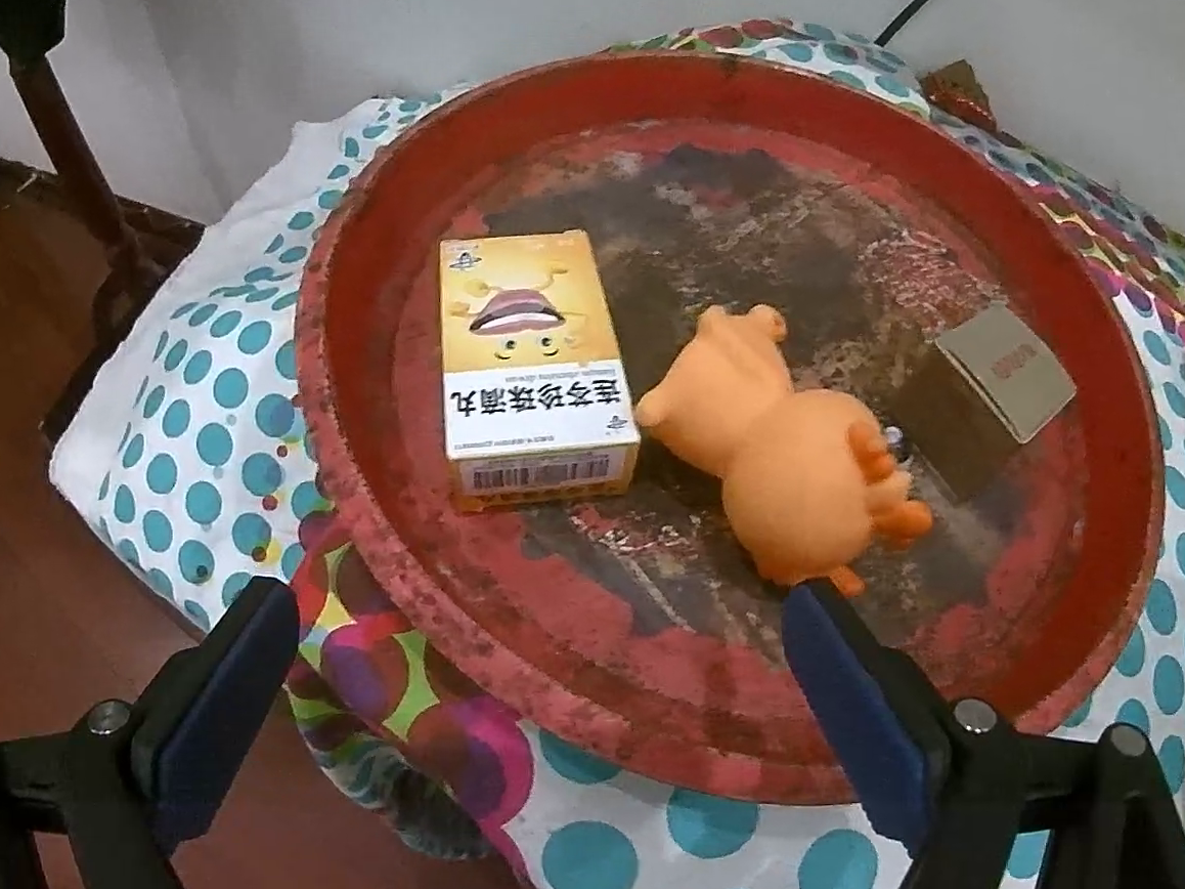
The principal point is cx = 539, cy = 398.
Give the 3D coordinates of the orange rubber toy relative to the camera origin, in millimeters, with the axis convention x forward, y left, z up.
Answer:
(138, -64, -19)
